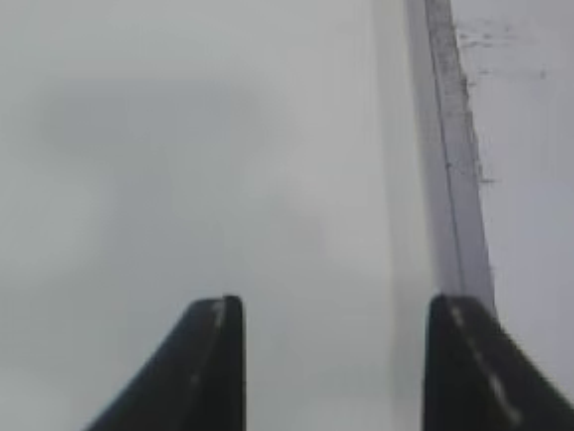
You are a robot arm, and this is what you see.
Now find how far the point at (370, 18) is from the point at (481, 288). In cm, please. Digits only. 13.7
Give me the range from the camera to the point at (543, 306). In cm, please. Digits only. 33.5
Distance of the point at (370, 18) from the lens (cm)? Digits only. 41.6
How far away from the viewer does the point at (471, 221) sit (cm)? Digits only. 35.6
